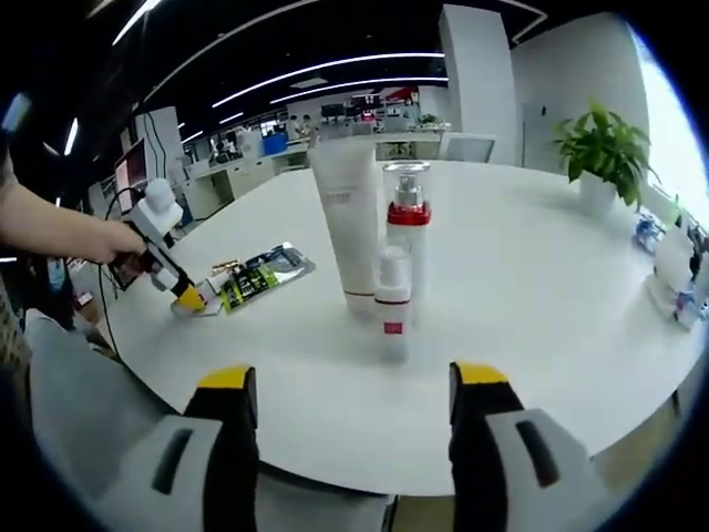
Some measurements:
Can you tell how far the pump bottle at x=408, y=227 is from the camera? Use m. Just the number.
0.191

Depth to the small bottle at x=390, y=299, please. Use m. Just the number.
0.169

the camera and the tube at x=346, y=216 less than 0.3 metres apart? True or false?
true

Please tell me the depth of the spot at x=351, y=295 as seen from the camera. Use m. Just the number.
0.259

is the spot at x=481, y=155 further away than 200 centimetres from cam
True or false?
false

